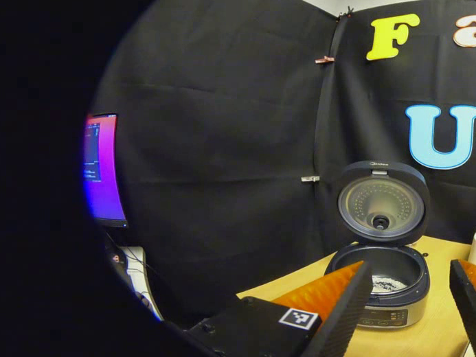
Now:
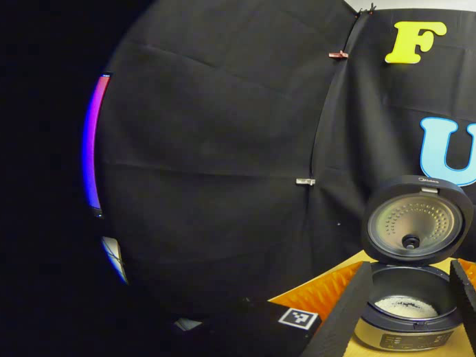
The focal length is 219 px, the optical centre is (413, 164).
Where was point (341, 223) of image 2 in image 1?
hidden
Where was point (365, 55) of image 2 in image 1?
[348, 56]
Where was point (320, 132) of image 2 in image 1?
[318, 133]
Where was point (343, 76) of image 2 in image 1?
[332, 79]
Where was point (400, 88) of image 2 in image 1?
[384, 82]
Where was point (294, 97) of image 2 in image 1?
[288, 105]
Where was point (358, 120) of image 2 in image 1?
[349, 117]
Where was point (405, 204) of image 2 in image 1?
[364, 188]
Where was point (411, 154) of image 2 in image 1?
[400, 143]
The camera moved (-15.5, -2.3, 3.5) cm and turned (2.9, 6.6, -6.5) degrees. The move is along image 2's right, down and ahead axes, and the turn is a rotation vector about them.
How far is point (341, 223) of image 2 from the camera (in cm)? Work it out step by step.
Same point in image 1: hidden, so can't triangulate
Depth ≈ 102.1 cm
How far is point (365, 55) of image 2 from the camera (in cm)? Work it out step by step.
Same point in image 1: (348, 56)
Lens distortion: too large to triangulate
Depth ≈ 103.2 cm
